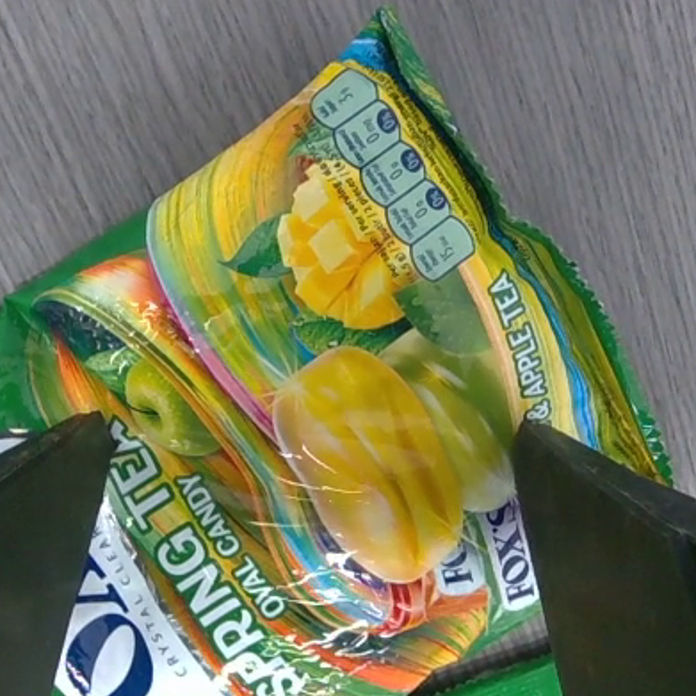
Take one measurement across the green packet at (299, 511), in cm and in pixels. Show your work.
Real span ≈ 11.2 cm
Edges: (101, 235), (421, 680)
Apparent span = √((421 - 101)² + (680 - 235)²) = 548 px
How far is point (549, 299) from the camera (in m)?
0.13
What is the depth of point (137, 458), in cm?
13.4
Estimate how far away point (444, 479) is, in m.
0.13
